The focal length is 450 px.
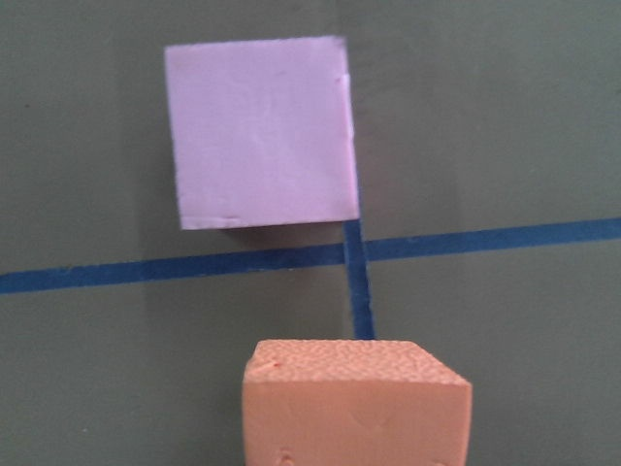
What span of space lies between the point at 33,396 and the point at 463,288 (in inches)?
8.05

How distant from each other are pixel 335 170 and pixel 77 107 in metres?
0.133

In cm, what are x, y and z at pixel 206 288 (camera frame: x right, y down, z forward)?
(-4.8, 2.5, 20.7)

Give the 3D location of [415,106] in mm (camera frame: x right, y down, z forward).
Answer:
(49, -60, 209)

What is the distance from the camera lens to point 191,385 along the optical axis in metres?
0.208

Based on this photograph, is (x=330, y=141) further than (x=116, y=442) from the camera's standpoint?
No

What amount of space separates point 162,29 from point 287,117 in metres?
0.100

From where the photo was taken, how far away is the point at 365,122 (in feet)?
0.684

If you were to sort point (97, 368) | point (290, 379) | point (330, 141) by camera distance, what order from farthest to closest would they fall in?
1. point (97, 368)
2. point (330, 141)
3. point (290, 379)

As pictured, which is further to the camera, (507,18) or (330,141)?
(507,18)

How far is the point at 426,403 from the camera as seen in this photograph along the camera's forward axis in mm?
112

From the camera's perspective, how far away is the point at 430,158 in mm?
209

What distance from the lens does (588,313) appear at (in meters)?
0.210

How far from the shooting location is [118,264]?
0.676 feet

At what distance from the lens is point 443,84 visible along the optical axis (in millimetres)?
209

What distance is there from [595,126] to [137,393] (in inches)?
9.68

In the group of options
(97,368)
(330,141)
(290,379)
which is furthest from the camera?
(97,368)

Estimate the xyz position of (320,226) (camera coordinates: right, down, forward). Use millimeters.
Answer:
(5, -4, 207)

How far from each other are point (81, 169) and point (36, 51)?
0.189 ft

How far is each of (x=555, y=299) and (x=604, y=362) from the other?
0.124 feet

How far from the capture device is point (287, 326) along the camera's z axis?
208 mm

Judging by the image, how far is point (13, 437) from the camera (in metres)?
0.207
